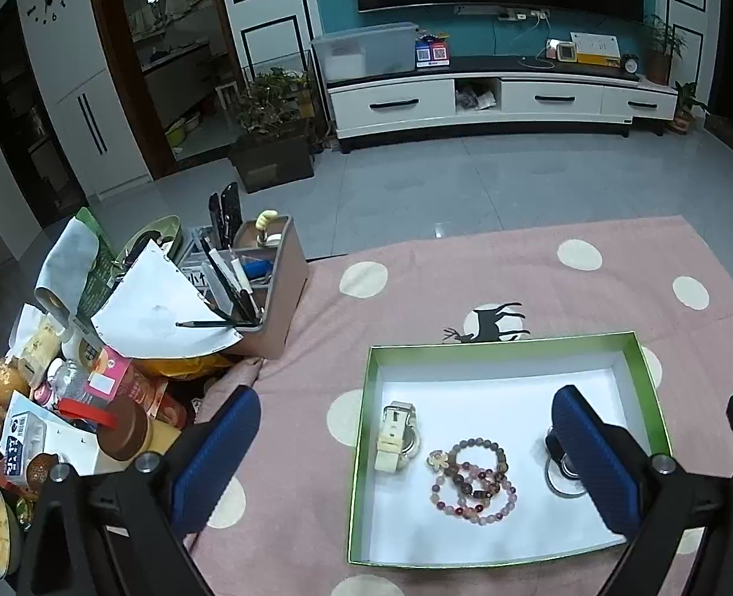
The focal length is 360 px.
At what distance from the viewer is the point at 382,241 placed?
1250 millimetres

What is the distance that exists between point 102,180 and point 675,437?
3.23 m

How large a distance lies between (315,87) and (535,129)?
1199 millimetres

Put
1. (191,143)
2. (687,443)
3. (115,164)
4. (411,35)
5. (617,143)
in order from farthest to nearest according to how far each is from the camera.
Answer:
(191,143)
(115,164)
(617,143)
(411,35)
(687,443)

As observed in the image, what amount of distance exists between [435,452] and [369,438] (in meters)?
0.07

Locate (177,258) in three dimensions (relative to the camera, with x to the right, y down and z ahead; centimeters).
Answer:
(-27.4, -5.3, 46.6)

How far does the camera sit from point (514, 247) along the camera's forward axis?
50.0 centimetres

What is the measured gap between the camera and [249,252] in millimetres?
464

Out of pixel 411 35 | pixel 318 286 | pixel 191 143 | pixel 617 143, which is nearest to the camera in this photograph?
pixel 318 286

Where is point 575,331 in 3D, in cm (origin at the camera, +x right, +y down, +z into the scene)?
(25.4, 4.4, 38.8)

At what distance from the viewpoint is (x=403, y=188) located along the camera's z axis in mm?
1461

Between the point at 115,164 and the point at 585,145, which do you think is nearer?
the point at 585,145

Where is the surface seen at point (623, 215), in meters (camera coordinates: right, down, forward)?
(1.003, -0.320, 1.127)

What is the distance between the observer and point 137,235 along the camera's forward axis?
0.50m

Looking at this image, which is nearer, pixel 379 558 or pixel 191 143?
pixel 379 558

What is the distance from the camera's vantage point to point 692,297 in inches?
14.45

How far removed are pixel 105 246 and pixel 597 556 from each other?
745mm

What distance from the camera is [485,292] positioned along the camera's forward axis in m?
0.46

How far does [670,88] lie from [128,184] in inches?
148.08

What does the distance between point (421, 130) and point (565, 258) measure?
57.52 inches

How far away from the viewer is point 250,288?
426 mm

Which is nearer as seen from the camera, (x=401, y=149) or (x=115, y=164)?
(x=401, y=149)

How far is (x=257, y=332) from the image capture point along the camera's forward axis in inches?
15.82
